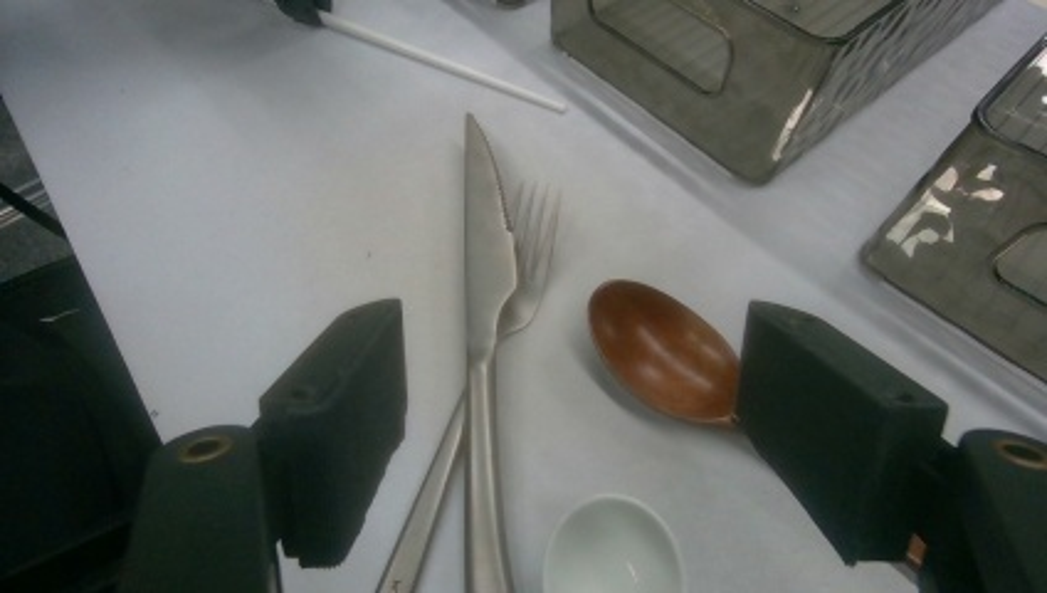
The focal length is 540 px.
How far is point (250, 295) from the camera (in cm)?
22.9
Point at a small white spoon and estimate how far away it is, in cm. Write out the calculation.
Location: (616, 547)
Edges: (549, 543), (675, 543)
Size in the image = 675 - 549 = 126 px
Actual size ≈ 3.8 cm
Depth = focal length * actual size / size in the image = 540 * 3.8 / 126 = 16.3 cm
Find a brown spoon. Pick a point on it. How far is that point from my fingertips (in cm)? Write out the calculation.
Where the fingertips would meet: pixel (565, 328), depth ≈ 11.2 cm
Brown spoon: pixel (660, 347), depth ≈ 19.2 cm
Forward = object depth - fingertip depth = 19.2 - 11.2 = 8.0 cm
Right of the fingertips ≈ 4.0 cm
Down from the fingertips ≈ 1.1 cm
Straight-line distance = sqrt(forward^2 + right^2 + down^2) = sqrt(8.0^2 + 4.0^2 + 1.1^2) = 9.0 cm
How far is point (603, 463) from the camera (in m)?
0.191
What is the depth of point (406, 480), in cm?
19.0
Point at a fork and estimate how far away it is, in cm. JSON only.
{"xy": [527, 263], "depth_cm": 22.9}
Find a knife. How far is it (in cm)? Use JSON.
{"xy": [487, 297], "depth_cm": 20.8}
